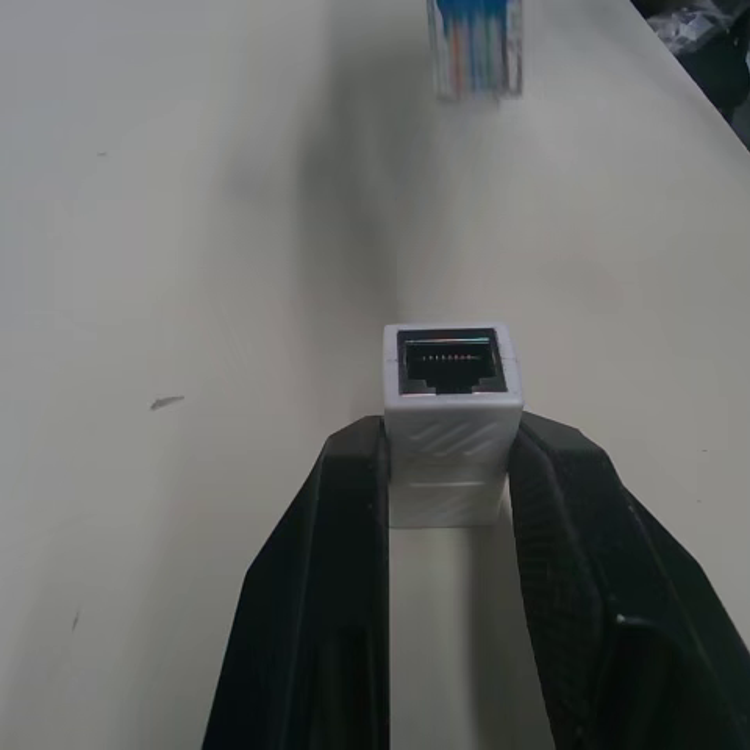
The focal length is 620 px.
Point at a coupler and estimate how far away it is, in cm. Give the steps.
Location: (452, 396)
Opposite edges: (385, 426), (517, 426)
Span in the image = 517 - 385 = 132 px
Physical span ≈ 1.9 cm
Depth = focal length * physical span / span in the image = 620 * 1.9 / 132 = 8.9 cm
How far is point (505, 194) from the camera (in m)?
0.177
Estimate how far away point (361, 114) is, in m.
0.206
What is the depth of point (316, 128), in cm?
20.0
